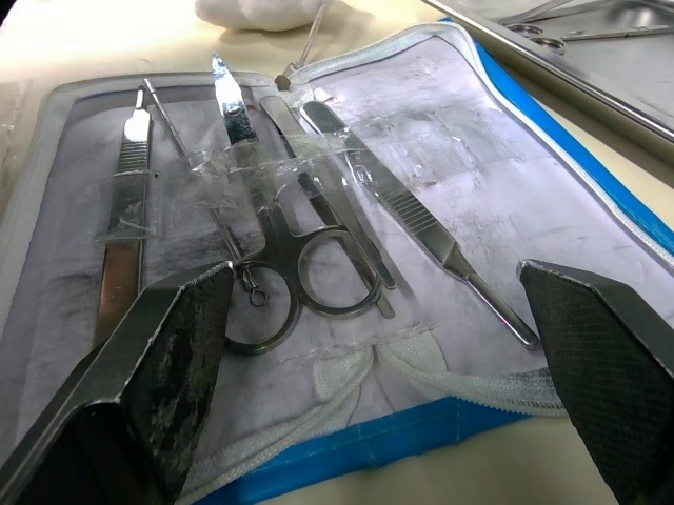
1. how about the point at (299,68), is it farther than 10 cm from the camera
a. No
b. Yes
b
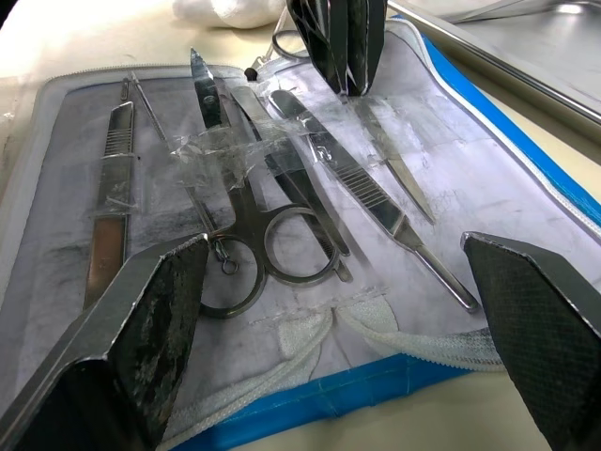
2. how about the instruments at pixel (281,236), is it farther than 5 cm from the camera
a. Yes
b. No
a
